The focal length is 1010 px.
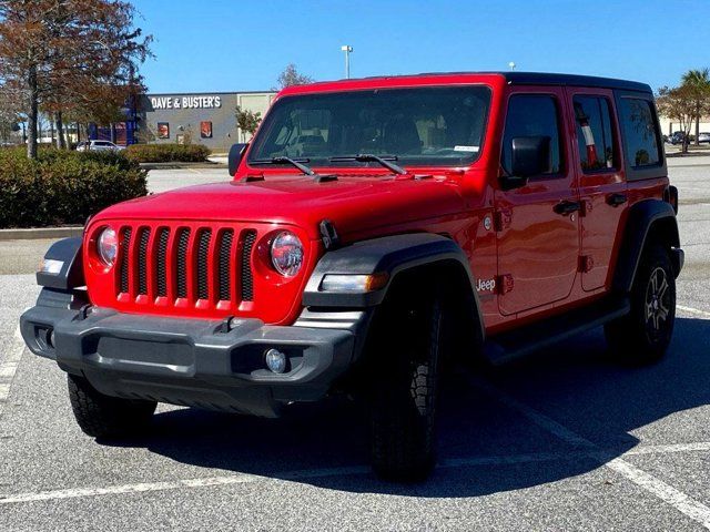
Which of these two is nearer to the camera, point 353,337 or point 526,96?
point 353,337

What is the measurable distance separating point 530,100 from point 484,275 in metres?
1.27

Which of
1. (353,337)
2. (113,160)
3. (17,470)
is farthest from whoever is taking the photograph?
(113,160)

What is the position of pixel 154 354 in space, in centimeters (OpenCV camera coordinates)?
(-85, 38, 428)

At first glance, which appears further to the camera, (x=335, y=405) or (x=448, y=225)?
(x=335, y=405)

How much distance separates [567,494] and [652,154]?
3.61 metres

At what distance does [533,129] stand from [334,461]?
2.28m

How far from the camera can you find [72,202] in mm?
16344

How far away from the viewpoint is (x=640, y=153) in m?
7.07

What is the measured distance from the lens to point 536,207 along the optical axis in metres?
5.64

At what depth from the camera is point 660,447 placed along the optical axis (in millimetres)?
5137

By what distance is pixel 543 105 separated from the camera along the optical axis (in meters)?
5.97

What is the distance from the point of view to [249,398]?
13.8ft

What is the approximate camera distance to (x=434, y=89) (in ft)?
18.8

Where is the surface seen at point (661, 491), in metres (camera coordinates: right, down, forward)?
(1.36, 1.00, 4.47)

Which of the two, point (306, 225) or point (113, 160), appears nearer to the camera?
point (306, 225)

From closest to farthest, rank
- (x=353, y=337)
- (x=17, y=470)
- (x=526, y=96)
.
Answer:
(x=353, y=337), (x=17, y=470), (x=526, y=96)

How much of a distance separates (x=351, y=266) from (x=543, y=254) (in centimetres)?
192

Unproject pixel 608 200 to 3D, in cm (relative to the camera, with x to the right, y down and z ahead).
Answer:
(161, -42, 641)

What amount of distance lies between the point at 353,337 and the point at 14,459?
6.75ft

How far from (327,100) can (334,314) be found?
88.7 inches

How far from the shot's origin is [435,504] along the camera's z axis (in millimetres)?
4320

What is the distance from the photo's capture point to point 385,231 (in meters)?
4.56
